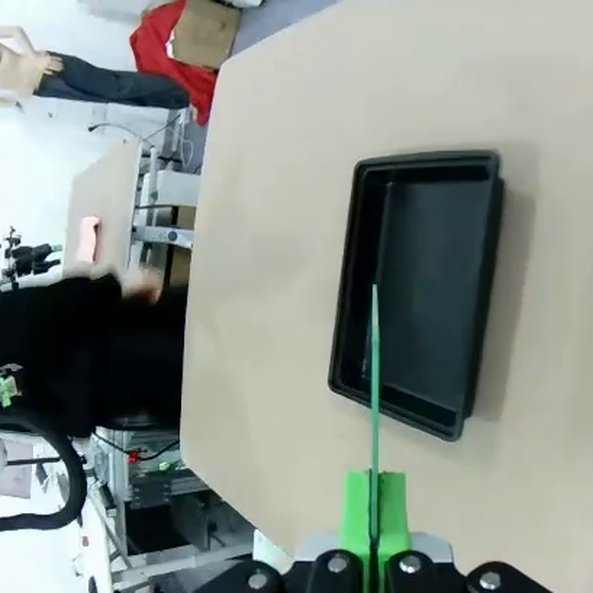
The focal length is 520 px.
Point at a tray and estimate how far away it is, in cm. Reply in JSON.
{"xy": [422, 218], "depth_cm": 38.3}
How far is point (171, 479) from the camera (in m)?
1.739
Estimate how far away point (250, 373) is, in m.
0.574
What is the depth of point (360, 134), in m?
0.437
